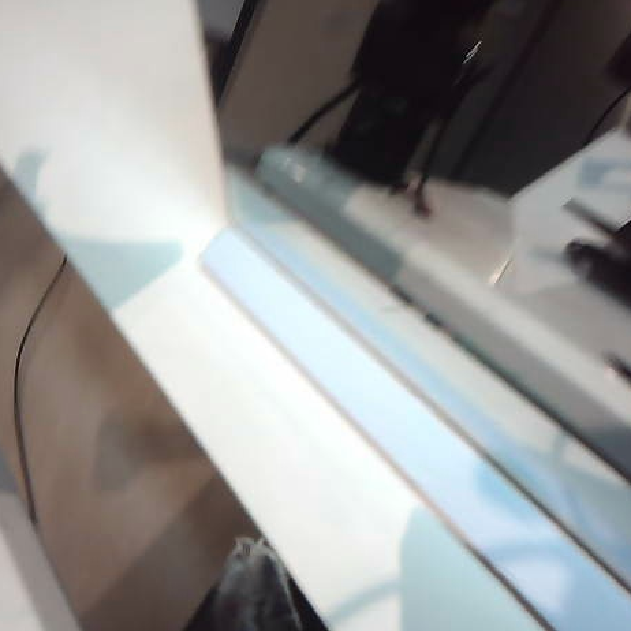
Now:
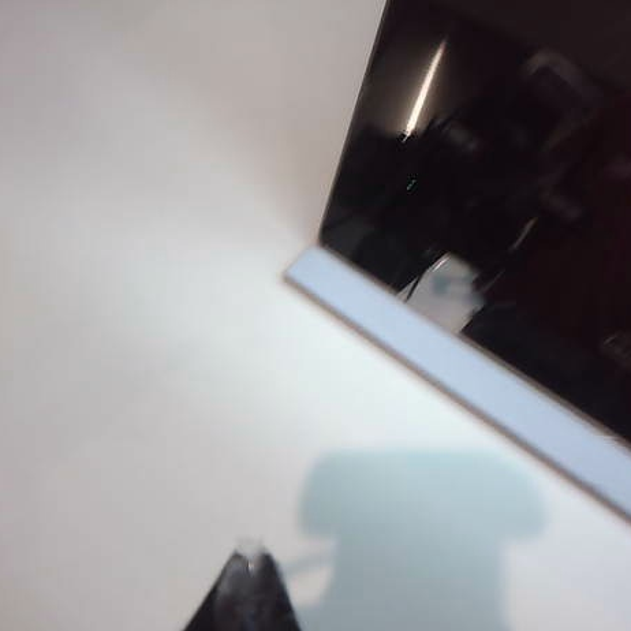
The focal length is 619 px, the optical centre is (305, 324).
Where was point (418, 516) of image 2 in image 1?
out of view
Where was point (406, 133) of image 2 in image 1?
out of view
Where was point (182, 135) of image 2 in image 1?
out of view
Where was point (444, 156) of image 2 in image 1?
out of view
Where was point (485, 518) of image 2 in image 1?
out of view
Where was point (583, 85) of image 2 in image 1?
out of view
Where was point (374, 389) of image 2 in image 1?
out of view
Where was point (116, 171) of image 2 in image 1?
out of view
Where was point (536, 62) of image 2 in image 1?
out of view
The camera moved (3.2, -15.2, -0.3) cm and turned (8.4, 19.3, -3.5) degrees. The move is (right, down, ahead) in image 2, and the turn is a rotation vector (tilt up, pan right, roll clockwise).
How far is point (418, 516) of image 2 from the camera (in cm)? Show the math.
Match in image 1: out of view, so can't triangulate
Depth ≈ 22.6 cm
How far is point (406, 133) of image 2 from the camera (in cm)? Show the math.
Match in image 1: out of view, so can't triangulate
Depth ≈ 22.5 cm
